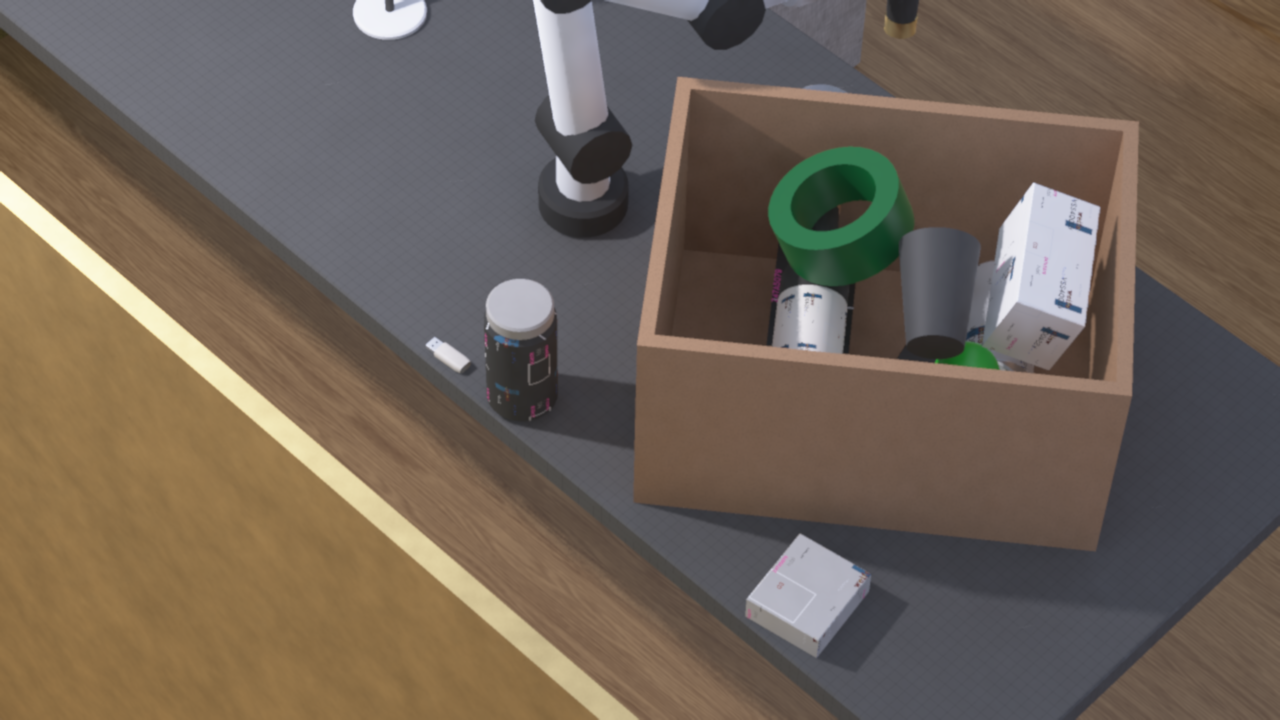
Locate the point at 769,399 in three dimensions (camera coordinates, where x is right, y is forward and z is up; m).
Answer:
(0.106, 2.529, -0.032)

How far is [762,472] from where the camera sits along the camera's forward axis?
2609 millimetres

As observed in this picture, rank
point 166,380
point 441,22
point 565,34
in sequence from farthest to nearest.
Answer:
1. point 441,22
2. point 565,34
3. point 166,380

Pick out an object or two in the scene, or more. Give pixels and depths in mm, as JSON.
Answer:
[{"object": "cup", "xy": [937, 289], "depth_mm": 2552}]

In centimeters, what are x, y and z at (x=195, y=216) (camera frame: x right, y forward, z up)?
(-57.0, 394.2, 18.4)

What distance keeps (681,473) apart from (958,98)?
1579 mm

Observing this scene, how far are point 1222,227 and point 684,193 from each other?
4.609ft

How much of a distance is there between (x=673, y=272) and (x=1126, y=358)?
42.5cm

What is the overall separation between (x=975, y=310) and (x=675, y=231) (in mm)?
283

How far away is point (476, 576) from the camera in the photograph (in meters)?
3.607

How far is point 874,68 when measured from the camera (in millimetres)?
4121

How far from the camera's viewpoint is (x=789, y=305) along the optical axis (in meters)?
2.632

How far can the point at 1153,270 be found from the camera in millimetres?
3911

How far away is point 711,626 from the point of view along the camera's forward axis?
3.569 metres

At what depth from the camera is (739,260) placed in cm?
283.2

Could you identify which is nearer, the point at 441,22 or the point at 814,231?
the point at 814,231

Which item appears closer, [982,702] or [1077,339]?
[982,702]

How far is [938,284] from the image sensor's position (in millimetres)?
2553
